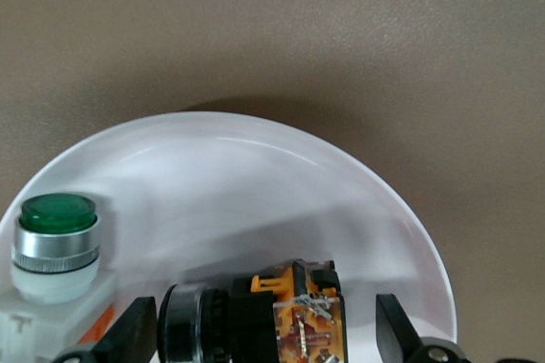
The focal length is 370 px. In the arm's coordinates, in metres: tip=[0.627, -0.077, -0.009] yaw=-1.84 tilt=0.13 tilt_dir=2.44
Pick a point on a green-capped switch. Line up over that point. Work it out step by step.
Green-capped switch: pixel (56, 247)
Spot straight below the gripper: (266, 301)
Offset right in the image ≈ -0.067 m
Offset up in the image ≈ 0.041 m
Image right, in the arm's axes = (cos(yaw), sin(yaw)) = (cos(-1.84), sin(-1.84)) = (-0.266, -0.964)
Image up, in the arm's axes = (-sin(yaw), cos(yaw)) = (0.964, -0.266)
Move = offset right × image right + offset up × image up = -0.067 × (-0.266, -0.964) + 0.041 × (0.964, -0.266) = (0.057, 0.054) m
Target = tip + move = (0.627, -0.077) + (0.057, 0.054) = (0.684, -0.023) m
Distance to move = √(0.057² + 0.054²) = 0.079 m
Lined up already (within 0.02 m)? 0.079 ≥ 0.02, so no
